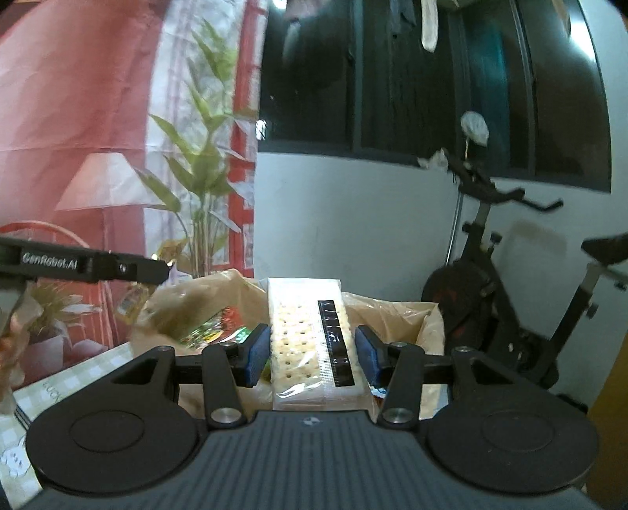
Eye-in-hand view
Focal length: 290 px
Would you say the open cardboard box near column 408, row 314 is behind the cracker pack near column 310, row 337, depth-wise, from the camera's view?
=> yes
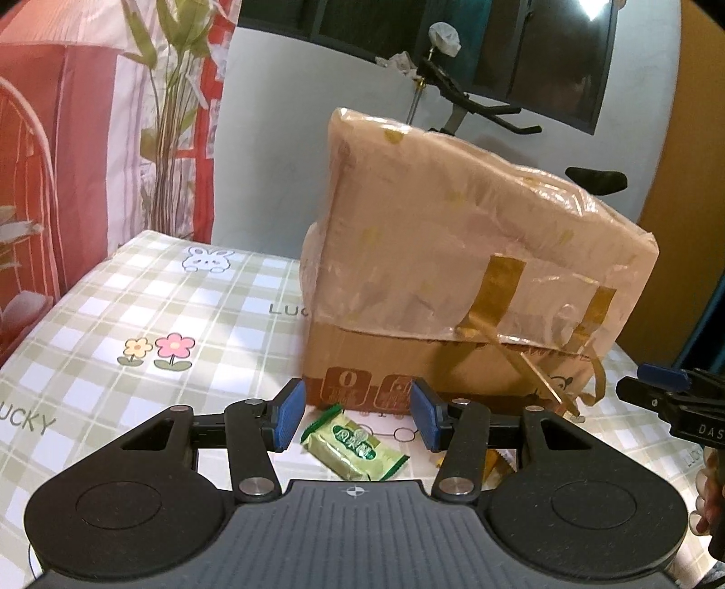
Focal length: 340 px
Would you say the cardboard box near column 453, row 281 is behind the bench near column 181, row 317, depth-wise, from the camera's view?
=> no
